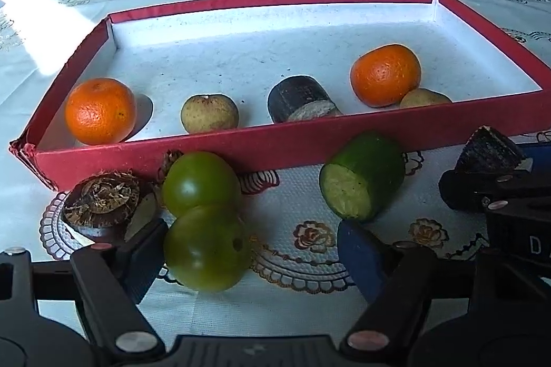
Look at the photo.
**Question:** Width across the green tomato at (x=206, y=245), please. Answer in cm. Just the number.
**Answer:** 3.2

**Question:** How far from the camera would you say the small tan fruit at (x=203, y=112) is in cm? Just the number.
**Answer:** 20.4

**Question:** I'd like the distance from the camera to the green tomato at (x=206, y=245). Answer in cm. Just the number.
**Answer:** 13.5

